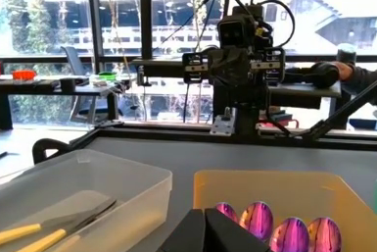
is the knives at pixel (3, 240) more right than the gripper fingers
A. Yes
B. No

B

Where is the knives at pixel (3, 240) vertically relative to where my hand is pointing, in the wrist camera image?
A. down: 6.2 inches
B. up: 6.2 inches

A

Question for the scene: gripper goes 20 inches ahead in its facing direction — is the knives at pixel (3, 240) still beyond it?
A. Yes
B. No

B

